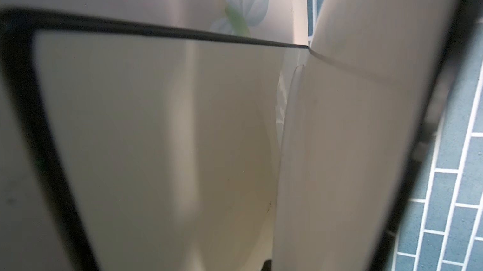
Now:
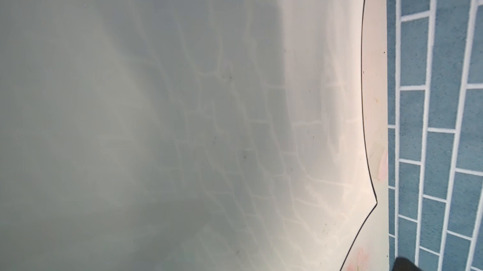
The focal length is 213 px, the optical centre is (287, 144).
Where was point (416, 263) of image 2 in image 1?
out of view
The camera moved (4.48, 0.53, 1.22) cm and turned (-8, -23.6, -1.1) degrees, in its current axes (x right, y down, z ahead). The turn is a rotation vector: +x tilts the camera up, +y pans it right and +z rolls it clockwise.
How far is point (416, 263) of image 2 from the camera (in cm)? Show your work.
Same point in image 1: out of view, so can't triangulate
Depth ≈ 46.5 cm
